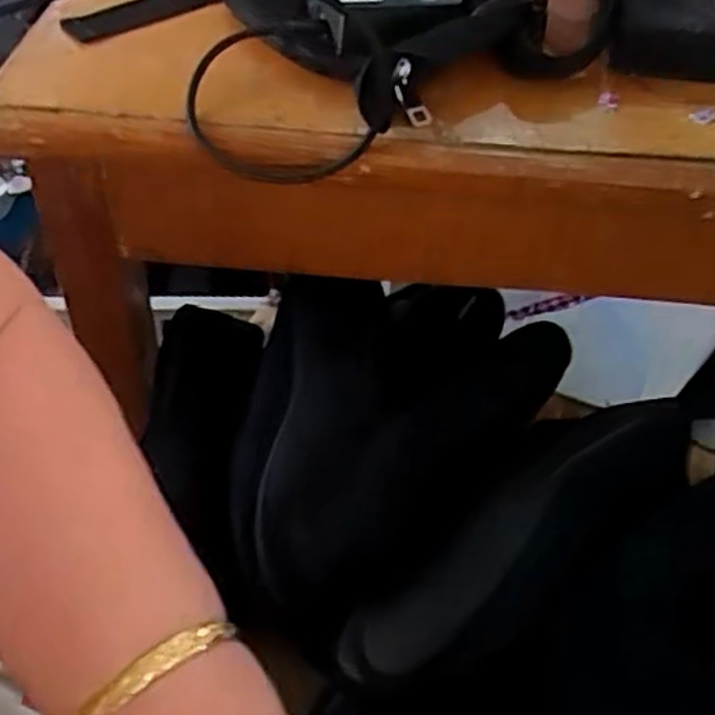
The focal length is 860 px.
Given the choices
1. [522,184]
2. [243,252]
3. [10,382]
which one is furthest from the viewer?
[243,252]

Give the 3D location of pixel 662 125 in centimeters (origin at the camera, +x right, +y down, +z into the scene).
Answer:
(17.0, -12.9, 45.9)

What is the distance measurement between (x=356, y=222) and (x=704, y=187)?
192 mm

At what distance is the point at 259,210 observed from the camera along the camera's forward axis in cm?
47.7

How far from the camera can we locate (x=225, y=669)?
305mm

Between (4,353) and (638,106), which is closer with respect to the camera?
(4,353)

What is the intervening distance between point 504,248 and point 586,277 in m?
0.055

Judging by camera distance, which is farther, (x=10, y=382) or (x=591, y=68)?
(x=591, y=68)

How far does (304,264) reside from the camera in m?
0.523

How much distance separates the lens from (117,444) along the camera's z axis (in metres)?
0.325

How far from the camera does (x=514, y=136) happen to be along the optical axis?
450 millimetres

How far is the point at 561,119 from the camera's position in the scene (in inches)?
18.16

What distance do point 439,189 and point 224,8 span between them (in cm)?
18.9

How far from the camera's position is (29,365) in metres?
0.315

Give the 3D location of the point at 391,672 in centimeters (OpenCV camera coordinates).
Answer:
(1.7, 14.4, 42.3)

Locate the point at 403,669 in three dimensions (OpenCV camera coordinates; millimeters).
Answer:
(22, 143, 421)

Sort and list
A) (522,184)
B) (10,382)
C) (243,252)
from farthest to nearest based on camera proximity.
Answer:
1. (243,252)
2. (522,184)
3. (10,382)

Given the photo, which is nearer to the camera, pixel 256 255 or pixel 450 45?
pixel 450 45

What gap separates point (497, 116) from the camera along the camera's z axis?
0.457 meters

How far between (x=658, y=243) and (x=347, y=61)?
20.3 cm

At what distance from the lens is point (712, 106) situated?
46.9 centimetres

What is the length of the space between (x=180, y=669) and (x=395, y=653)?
0.520 feet

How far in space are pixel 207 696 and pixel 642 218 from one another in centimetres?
32.1
